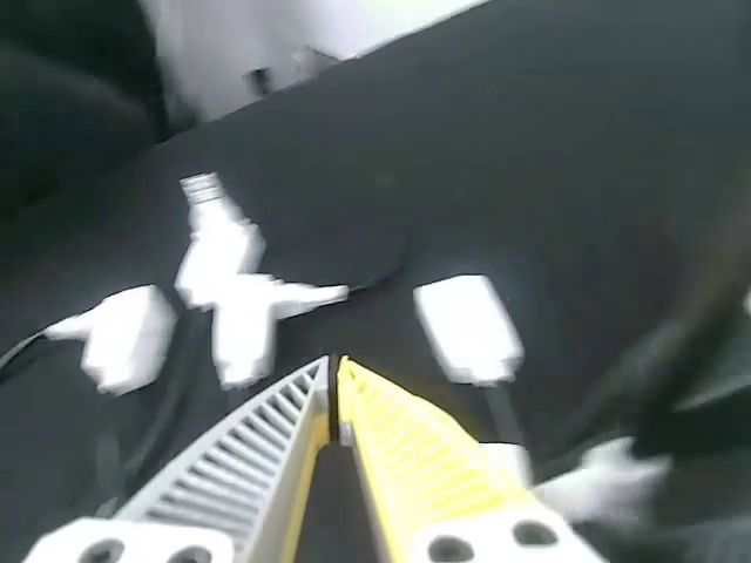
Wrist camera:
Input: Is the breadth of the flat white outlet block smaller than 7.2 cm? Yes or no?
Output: yes
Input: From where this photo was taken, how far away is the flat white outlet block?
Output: 24.7 cm
